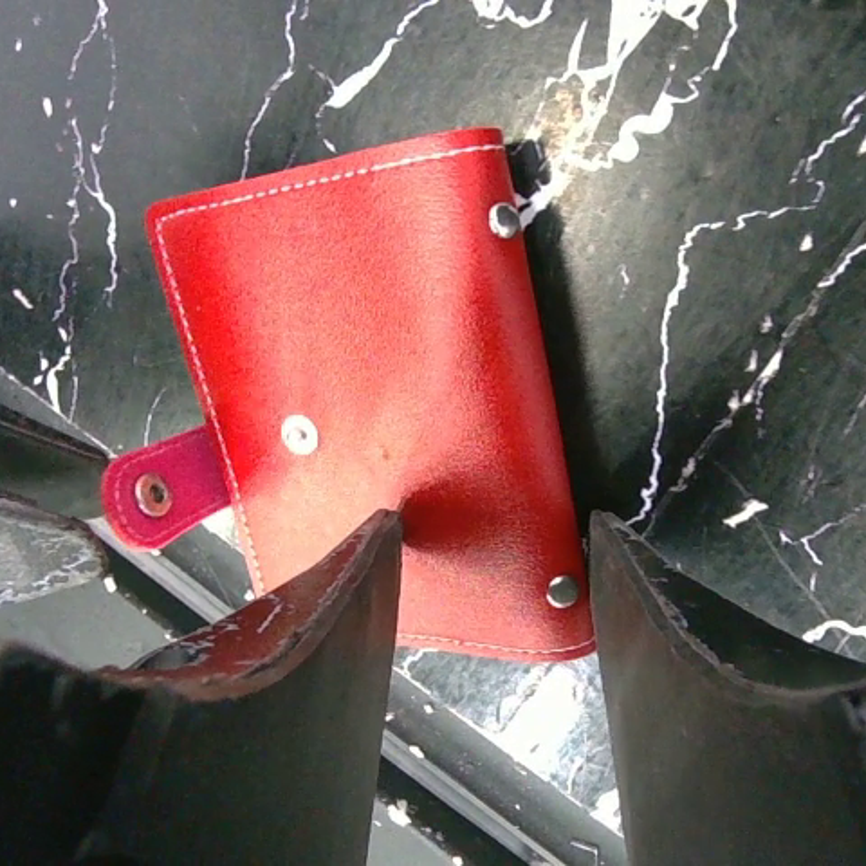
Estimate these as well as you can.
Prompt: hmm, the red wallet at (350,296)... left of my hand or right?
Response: Left.

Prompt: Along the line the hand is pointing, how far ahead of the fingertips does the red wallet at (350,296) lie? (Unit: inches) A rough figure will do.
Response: 1 inch.

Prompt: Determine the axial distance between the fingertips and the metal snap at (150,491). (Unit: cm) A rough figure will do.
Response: 1 centimeter.

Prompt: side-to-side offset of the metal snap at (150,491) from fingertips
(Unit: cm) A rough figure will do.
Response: 8 centimeters left.

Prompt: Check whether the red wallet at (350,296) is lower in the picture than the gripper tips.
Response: No.

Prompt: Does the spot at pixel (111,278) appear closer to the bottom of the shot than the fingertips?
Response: No.

